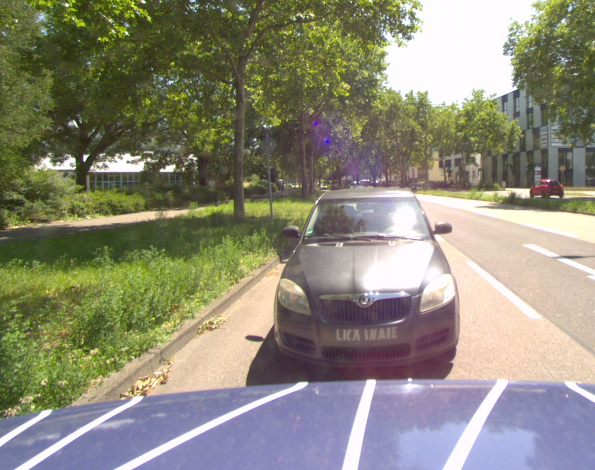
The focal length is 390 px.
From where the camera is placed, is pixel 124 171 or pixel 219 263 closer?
pixel 219 263

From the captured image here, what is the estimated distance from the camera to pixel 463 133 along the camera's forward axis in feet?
185

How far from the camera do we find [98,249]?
10319 millimetres

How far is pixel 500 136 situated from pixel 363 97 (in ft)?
107

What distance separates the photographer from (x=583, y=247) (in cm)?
806

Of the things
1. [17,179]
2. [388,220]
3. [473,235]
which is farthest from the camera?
[17,179]

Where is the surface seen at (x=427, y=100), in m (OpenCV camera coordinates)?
(18.40, -18.72, 50.14)

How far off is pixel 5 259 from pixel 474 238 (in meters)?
10.8

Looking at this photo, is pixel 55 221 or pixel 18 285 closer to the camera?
pixel 18 285

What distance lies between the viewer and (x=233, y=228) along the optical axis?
44.3ft

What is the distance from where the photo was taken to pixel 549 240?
928 cm

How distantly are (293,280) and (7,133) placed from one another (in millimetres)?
18369

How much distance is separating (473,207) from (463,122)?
38.9m

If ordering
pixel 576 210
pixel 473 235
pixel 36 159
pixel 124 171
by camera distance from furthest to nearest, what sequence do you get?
pixel 124 171 → pixel 36 159 → pixel 576 210 → pixel 473 235

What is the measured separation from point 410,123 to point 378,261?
49.5m

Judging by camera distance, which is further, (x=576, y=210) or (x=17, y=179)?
(x=17, y=179)

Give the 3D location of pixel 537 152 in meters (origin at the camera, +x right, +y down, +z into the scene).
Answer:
(40.15, -13.41, 57.33)

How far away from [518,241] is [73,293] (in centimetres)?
946

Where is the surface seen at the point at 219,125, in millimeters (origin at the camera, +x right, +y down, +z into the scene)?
(-3219, -4864, 17624)

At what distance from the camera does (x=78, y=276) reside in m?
7.44

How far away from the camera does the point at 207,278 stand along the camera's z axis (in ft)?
21.4

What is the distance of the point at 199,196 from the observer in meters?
29.6

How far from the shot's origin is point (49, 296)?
250 inches
